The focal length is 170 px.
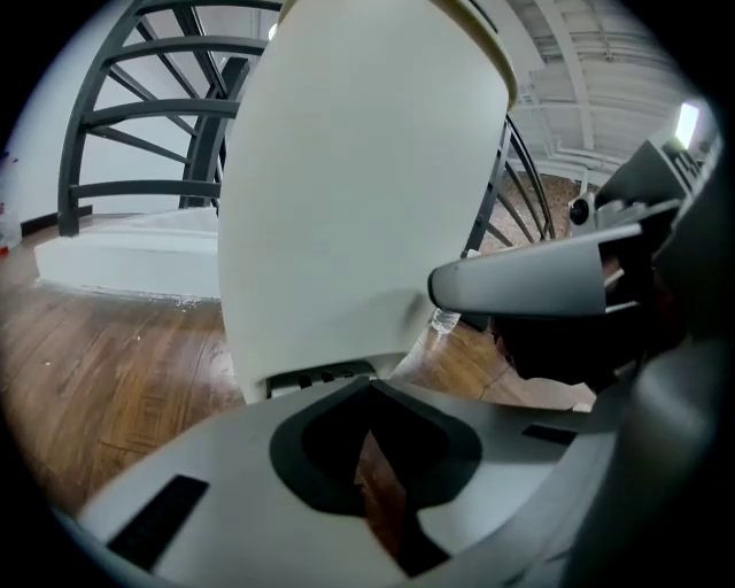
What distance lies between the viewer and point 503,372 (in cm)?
39.3

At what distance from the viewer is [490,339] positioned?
584 millimetres

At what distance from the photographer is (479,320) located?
0.673m

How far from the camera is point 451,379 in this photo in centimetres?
33.9

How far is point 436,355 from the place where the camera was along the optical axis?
0.416m

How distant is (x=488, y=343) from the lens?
1.781 ft

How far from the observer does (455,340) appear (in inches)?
20.24

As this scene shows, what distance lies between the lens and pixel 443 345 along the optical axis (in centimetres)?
47.1

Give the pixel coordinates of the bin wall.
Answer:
[357,196]
